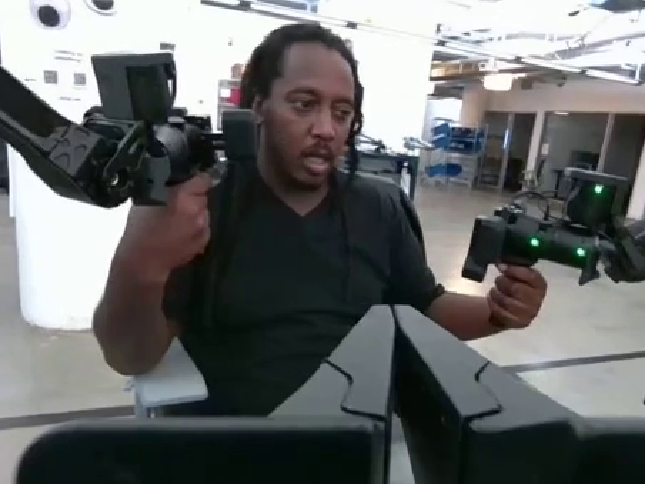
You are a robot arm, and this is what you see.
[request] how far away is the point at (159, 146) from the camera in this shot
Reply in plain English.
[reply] The point at (159, 146) sits about 0.46 meters away.
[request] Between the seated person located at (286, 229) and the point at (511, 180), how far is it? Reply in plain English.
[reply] Roughly 6.08 meters.
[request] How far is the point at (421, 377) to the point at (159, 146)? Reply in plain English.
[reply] Around 0.44 meters, point to point.
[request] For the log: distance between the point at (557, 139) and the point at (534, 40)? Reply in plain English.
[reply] About 1.32 meters apart.
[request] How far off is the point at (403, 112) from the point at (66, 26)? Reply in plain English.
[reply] Around 4.14 meters.
